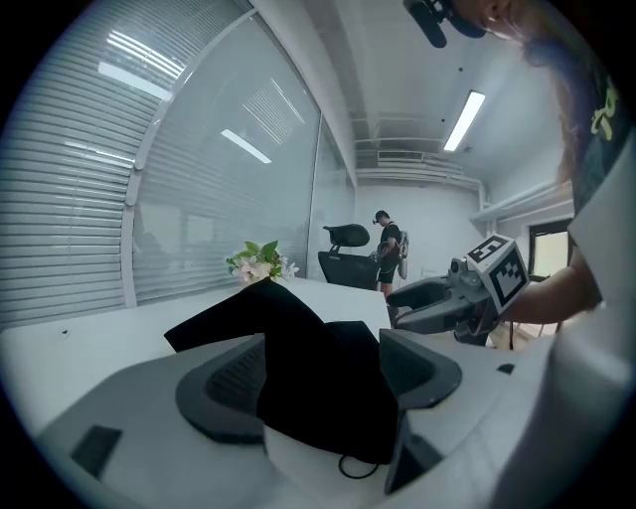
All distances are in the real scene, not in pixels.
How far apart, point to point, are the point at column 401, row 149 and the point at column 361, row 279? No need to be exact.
3042 mm

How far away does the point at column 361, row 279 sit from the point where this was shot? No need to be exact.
933 mm

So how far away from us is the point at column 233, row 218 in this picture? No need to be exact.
570 mm

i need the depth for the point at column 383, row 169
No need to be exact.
2760 mm

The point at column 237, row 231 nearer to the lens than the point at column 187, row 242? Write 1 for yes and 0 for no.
0

